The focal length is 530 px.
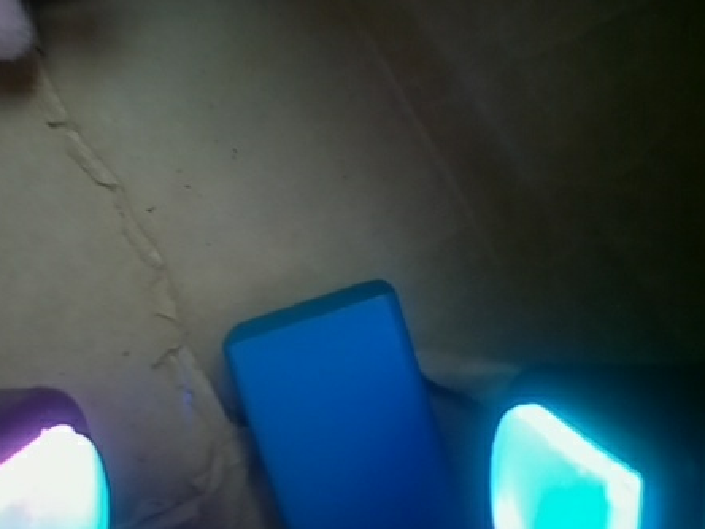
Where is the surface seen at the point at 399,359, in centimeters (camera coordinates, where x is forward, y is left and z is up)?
(9.5, -0.8, -1.7)

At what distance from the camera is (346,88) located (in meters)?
0.11

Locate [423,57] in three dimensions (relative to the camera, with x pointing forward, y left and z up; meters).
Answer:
(0.111, -0.015, 0.043)

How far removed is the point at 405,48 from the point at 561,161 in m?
0.04

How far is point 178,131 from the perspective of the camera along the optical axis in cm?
11.0

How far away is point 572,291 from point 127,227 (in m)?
0.09

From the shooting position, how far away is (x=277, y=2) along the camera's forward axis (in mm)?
111

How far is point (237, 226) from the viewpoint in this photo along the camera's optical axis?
0.370 feet

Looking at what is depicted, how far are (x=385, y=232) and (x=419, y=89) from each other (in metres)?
0.03

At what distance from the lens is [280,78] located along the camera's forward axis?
0.369ft

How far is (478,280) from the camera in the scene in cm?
11.7

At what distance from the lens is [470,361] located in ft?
0.38

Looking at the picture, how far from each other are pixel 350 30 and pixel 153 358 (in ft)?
0.27

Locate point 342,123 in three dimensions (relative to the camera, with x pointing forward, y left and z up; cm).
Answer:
(11.5, 0.2, 3.1)

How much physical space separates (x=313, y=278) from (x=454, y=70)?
52 millimetres

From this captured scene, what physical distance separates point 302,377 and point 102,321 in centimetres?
4.7

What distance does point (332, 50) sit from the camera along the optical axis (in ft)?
0.37

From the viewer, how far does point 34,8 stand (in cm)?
10.1
